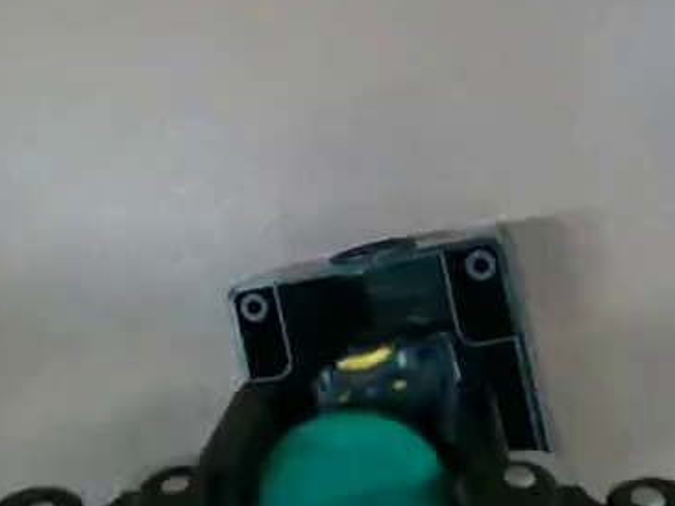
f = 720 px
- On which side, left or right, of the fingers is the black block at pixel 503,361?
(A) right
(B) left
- A
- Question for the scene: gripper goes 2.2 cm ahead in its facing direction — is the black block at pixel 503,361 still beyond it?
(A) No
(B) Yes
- A
